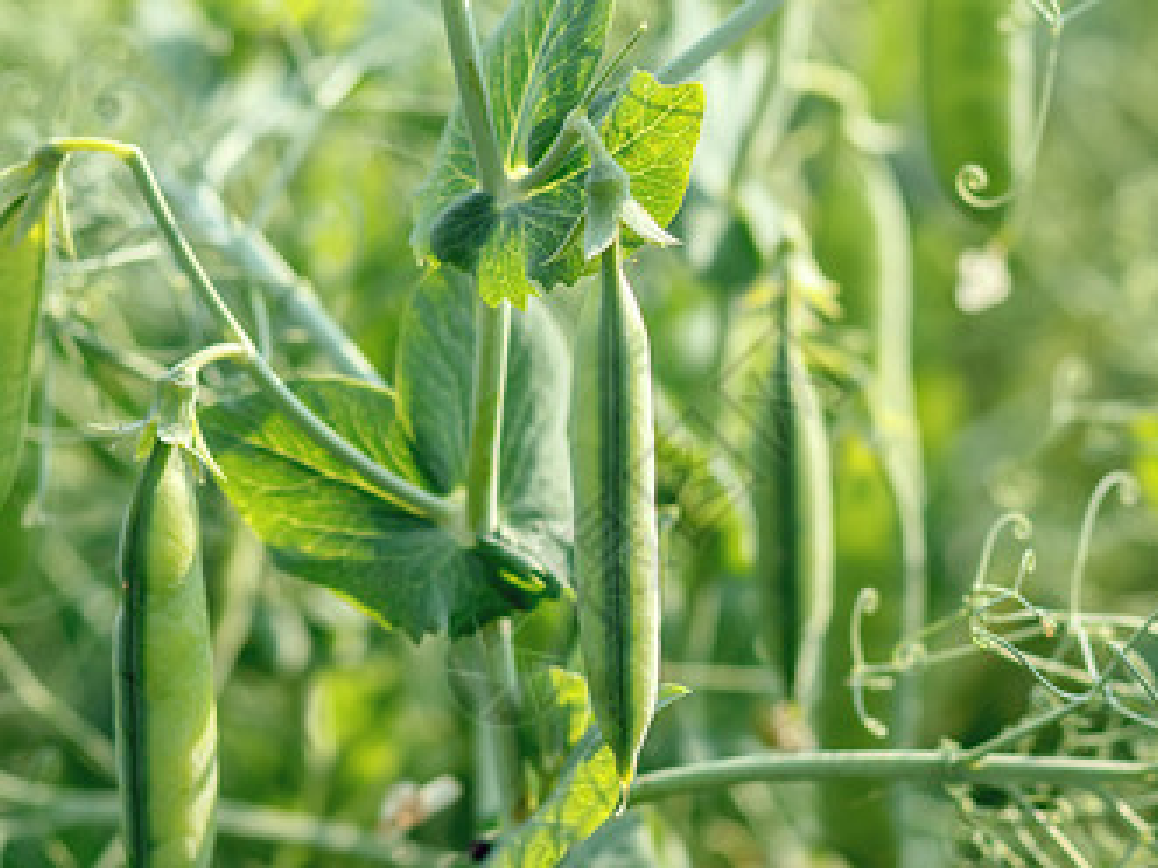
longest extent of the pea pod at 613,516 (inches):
3
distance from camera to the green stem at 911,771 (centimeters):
38
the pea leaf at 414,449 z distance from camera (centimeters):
39
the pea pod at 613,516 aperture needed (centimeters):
1
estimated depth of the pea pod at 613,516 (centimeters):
33
